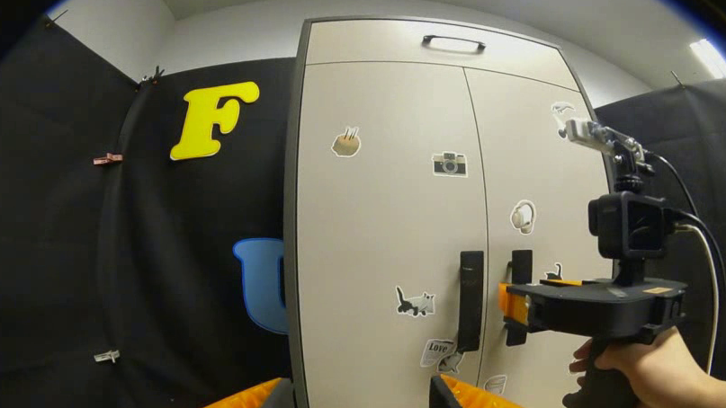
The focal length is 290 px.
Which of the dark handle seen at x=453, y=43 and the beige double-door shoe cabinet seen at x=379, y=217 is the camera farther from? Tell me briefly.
The dark handle.

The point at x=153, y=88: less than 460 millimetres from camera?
No.

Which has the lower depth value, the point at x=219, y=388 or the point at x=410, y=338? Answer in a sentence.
The point at x=410, y=338 is closer to the camera.

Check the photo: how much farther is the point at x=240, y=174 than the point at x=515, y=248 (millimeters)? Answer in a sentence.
It's 430 millimetres deeper.

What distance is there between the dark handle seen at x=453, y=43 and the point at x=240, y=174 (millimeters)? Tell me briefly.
Looks like 680 millimetres.

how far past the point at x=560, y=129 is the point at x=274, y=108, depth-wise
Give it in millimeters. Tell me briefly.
465 millimetres farther.

